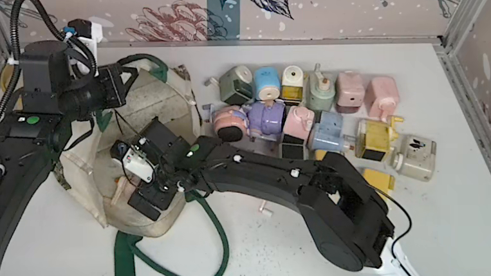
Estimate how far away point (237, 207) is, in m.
0.94
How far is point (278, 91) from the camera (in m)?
1.05
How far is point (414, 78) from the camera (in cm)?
115.9
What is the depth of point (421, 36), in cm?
127.0
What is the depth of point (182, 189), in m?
0.72
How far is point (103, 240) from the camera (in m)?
0.89
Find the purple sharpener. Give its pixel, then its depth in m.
(270, 119), 1.012 m
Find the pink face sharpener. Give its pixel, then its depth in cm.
(229, 121), 99.6 cm
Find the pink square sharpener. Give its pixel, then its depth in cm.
(383, 94), 103.2 cm
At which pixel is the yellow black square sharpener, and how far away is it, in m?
(372, 138), 0.992 m
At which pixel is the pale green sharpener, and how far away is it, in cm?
(321, 97), 104.6 cm
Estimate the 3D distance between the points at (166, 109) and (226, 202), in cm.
24.8
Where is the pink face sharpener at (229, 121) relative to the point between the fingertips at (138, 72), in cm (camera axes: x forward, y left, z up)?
17.7, -16.8, -10.2
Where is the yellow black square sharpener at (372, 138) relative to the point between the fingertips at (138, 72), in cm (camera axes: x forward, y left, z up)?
17.3, -47.2, -13.7
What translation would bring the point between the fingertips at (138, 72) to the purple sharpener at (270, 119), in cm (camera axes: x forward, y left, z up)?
19.3, -25.8, -9.7
